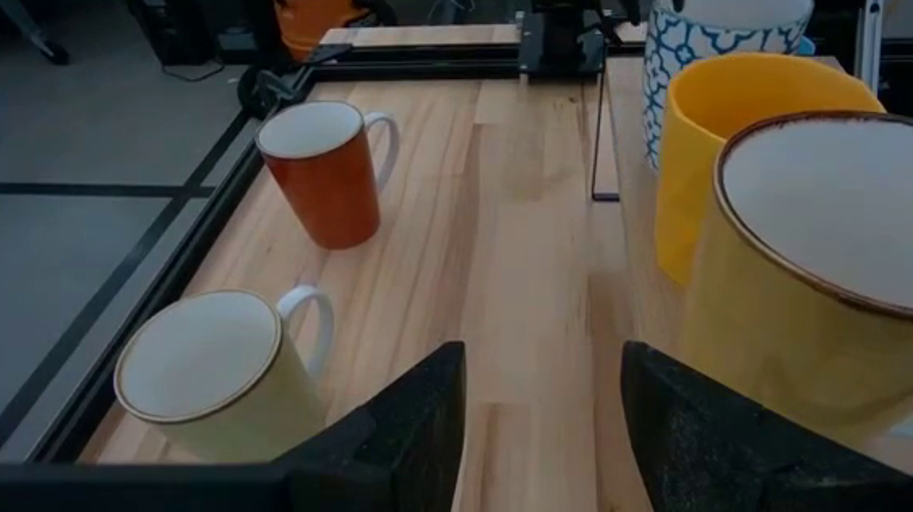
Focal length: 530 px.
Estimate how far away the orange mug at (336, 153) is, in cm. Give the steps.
Physical span ~ 13.1 cm
Endpoints: (307, 102), (378, 224)
Span in the image = sqrt((378 - 307)**2 + (224 - 102)**2) = 141 px
Depth = focal length * physical span / span in the image = 530 * 13.1 / 141 = 49.2 cm
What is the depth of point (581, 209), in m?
0.549
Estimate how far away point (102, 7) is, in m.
3.412
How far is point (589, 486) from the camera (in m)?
0.361
